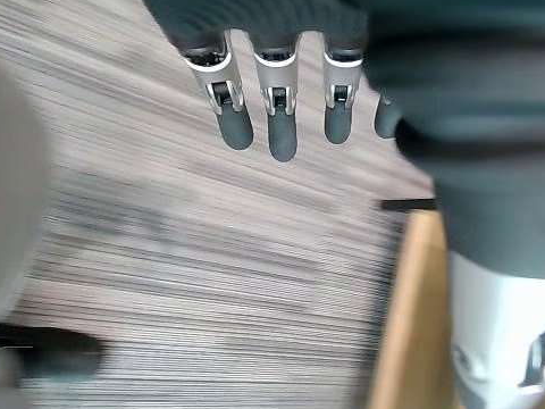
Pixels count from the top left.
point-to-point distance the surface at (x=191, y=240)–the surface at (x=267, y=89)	18 inches.
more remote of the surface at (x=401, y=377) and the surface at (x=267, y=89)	The surface at (x=401, y=377).
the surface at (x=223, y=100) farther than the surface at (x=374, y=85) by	3 inches.
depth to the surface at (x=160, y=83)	22 inches.
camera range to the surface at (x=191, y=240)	23 inches.
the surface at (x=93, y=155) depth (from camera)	20 inches.
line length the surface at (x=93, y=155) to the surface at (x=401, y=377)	24 inches.
